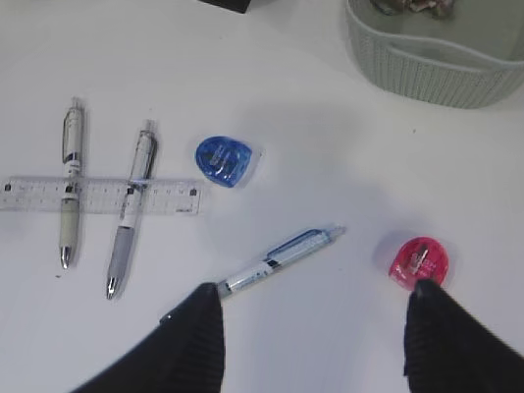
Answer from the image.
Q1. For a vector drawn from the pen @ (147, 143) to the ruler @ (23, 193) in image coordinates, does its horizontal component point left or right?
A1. Left.

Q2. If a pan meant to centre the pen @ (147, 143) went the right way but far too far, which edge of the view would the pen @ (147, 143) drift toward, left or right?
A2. Right.

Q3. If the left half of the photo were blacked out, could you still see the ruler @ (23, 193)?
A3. No.

